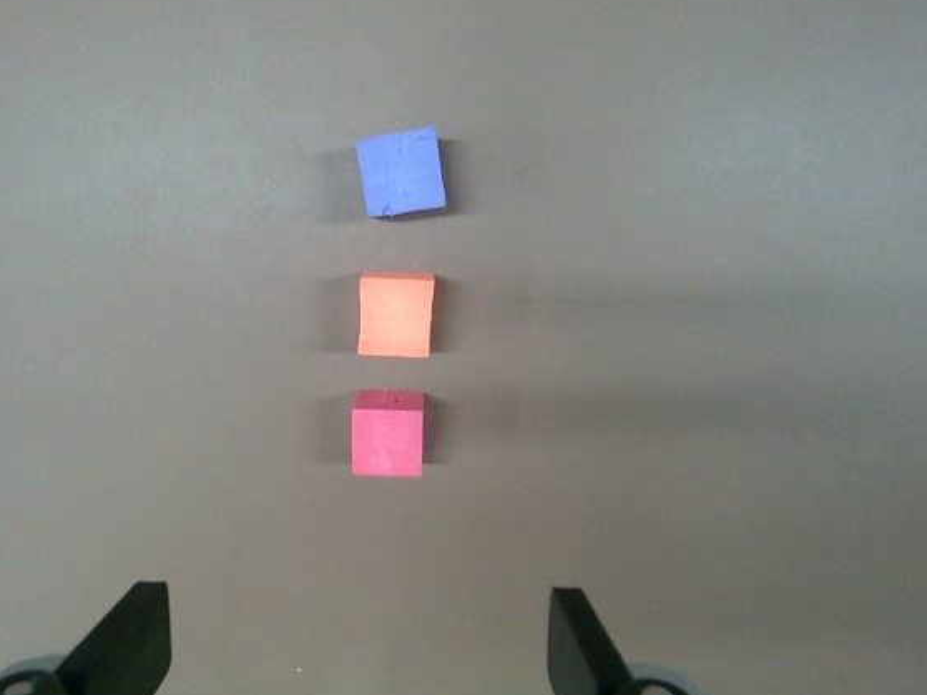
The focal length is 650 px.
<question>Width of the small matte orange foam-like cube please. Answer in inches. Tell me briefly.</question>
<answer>Around 2.3 in across.</answer>
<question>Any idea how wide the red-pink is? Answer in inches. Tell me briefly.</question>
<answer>Close to 2.4 in.</answer>
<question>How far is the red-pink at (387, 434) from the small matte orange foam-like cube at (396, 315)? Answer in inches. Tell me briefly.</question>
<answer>About 4.0 in apart.</answer>
